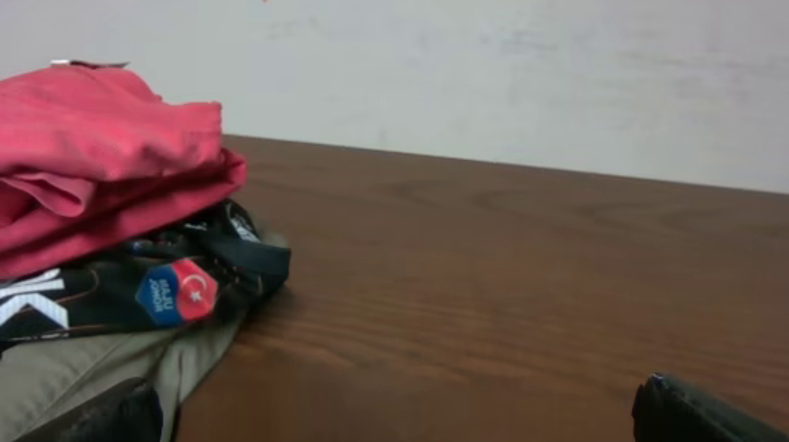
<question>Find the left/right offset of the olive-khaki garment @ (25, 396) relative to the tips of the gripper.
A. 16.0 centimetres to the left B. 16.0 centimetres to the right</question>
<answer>A</answer>
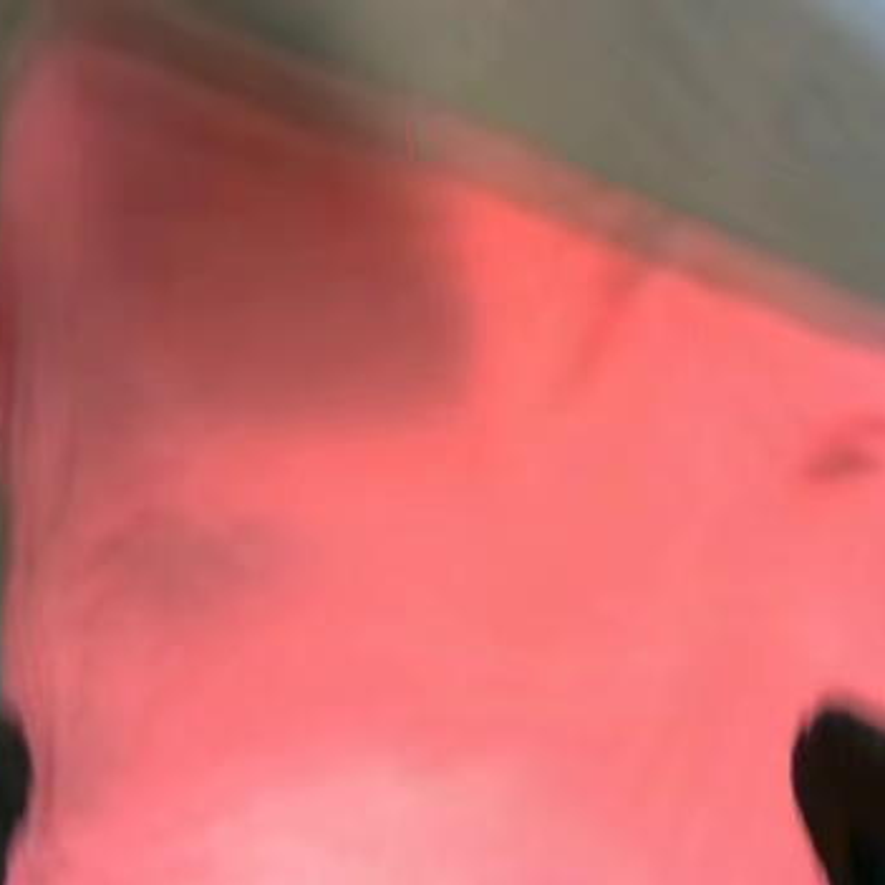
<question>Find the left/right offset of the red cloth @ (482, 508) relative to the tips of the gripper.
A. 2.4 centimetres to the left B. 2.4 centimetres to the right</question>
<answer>B</answer>
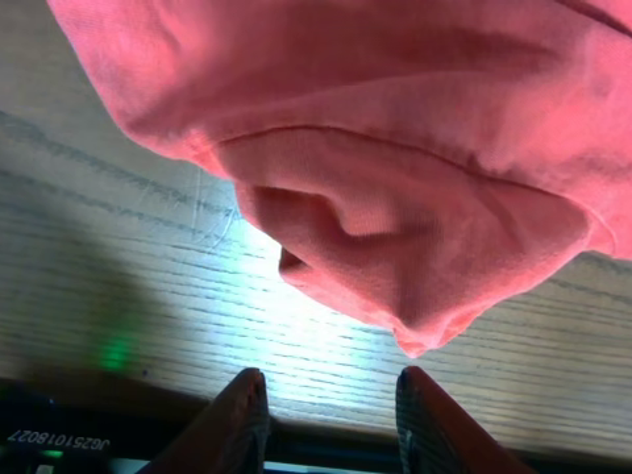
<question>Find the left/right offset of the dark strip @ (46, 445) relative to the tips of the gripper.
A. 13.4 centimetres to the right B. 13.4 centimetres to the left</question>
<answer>B</answer>
